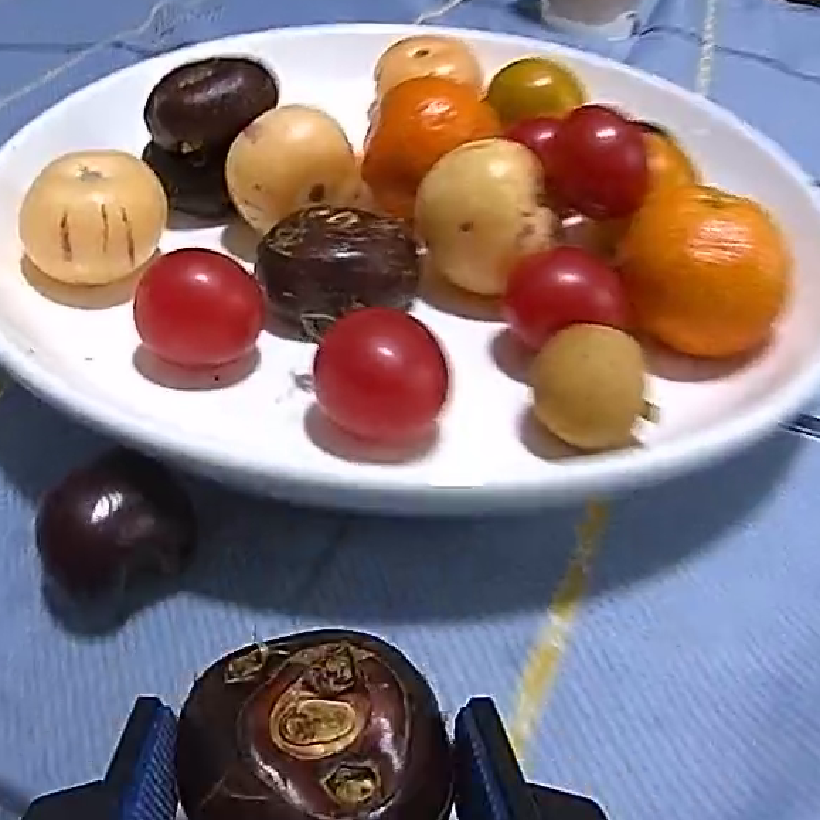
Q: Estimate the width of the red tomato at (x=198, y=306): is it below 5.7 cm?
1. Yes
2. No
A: 1
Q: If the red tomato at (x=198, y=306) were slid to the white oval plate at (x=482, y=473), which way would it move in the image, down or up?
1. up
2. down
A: 2
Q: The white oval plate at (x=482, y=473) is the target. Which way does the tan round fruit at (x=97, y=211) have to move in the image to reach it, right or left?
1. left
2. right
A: 2
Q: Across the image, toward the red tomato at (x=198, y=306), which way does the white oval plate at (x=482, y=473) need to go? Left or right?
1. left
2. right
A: 1
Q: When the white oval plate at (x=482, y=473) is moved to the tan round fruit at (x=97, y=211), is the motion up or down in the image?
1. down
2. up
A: 2
